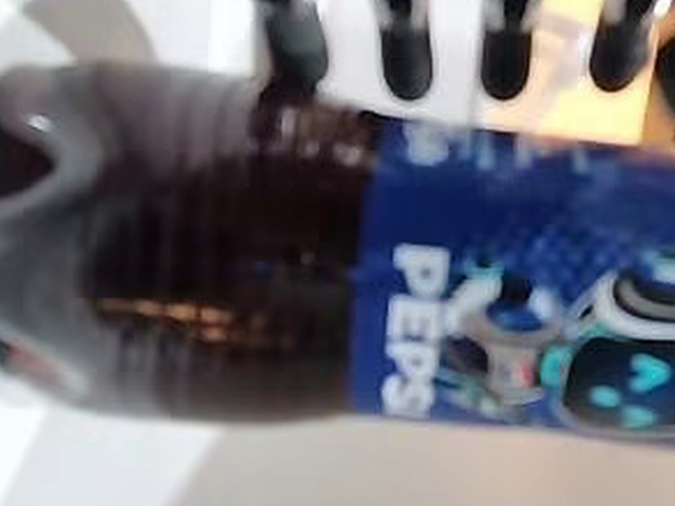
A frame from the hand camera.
Q: So how far away from us is the surface at (410, 393) in this picture (millimetres)? Digits only.
A: 144
Q: Depth reading at the surface at (431, 283) (millimetres)? Digits only.
A: 136
Q: Taking 300 mm as the threshold, is the surface at (82, 179) beyond it from the camera? (yes/no)
A: no
Q: Depth to the surface at (472, 271), please. (in millimetres) Digits only.
A: 134
Q: Tell me the distance from the camera to the surface at (17, 169). (in millimetres) Digits only.
A: 156
Q: does the camera sit more than 100 mm from the surface at (125, 160)
(yes/no)
A: yes
